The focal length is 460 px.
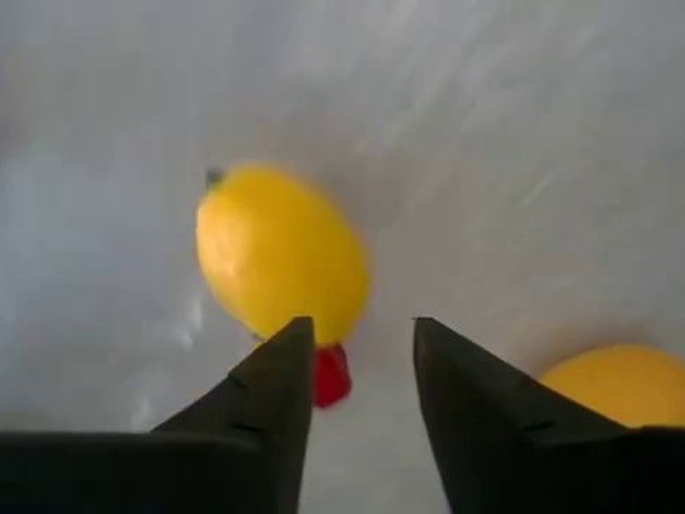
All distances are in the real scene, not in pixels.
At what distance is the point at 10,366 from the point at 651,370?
26.3 cm

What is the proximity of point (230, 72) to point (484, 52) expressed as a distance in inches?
3.76

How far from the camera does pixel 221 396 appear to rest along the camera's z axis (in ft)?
0.218

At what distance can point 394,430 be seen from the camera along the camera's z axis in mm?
221

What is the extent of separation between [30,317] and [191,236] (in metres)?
0.075

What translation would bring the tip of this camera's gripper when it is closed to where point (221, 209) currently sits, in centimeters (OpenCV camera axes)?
(-4.3, -3.5, 3.1)

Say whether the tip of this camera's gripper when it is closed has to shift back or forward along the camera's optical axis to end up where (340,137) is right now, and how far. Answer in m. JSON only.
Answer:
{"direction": "forward", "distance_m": 0.069}

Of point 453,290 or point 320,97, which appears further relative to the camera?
point 453,290

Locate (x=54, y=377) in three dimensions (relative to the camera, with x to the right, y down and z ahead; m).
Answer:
(-0.122, 0.051, 0.191)

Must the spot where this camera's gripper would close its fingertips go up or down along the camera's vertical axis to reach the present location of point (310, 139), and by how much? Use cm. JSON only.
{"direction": "up", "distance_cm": 6.5}

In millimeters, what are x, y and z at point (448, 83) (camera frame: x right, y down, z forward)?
(40, -66, 178)

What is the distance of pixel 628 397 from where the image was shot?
18.0 centimetres

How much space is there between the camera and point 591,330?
0.720 feet

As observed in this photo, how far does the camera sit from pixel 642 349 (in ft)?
0.684

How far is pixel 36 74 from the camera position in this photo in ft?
0.518

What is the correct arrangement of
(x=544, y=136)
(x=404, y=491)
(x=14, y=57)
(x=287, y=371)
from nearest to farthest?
1. (x=287, y=371)
2. (x=14, y=57)
3. (x=544, y=136)
4. (x=404, y=491)

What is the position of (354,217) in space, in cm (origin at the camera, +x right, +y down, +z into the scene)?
(0.5, -1.6, 18.8)

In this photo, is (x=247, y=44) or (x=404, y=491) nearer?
(x=247, y=44)

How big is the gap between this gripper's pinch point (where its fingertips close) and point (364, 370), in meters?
0.105

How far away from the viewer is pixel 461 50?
175mm

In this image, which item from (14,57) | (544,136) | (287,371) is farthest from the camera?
(544,136)

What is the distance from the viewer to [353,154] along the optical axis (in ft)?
0.594

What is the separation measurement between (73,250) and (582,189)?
210mm

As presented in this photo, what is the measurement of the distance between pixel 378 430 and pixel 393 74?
158mm

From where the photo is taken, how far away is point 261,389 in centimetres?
6.9

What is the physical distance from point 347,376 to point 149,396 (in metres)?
0.088

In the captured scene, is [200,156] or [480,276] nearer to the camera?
[200,156]
